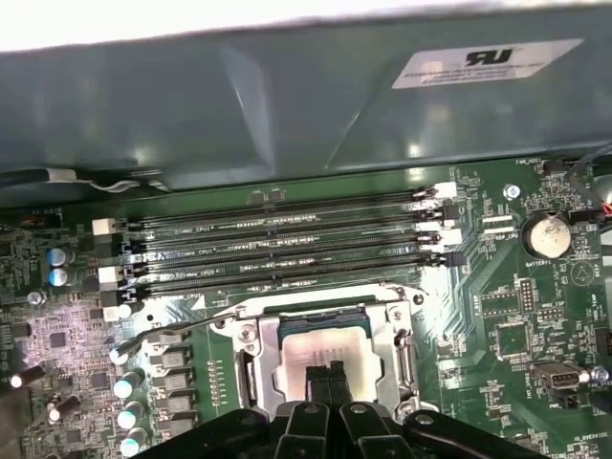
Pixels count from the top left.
- cpu cover pixel: (251,371)
- distant one of point (207,305), point (347,398): Point (207,305)
- Distance (point (395,182), point (537,53)): 11.1 cm
